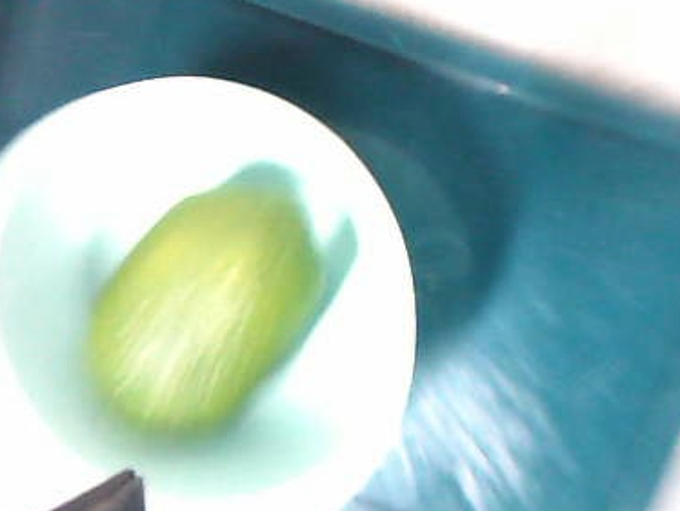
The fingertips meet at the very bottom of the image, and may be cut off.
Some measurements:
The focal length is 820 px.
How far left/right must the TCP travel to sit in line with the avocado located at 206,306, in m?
0.063 to the left
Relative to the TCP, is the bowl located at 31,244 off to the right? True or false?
False.
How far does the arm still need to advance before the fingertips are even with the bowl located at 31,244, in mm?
111
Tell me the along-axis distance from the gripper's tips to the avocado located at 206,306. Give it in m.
0.093
